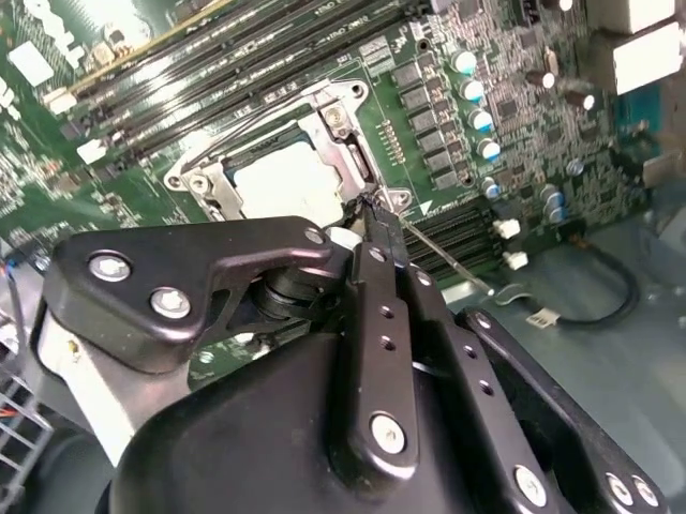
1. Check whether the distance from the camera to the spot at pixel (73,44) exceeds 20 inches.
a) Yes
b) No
b) No
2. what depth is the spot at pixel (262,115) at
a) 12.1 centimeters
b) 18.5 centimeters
b) 18.5 centimeters
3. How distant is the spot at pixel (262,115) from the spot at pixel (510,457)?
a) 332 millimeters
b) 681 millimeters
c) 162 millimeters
c) 162 millimeters
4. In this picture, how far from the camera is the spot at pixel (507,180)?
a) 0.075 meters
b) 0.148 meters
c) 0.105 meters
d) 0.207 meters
d) 0.207 meters
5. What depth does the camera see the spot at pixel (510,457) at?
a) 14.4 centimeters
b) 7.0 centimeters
b) 7.0 centimeters
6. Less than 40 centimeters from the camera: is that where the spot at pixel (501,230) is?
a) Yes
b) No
a) Yes
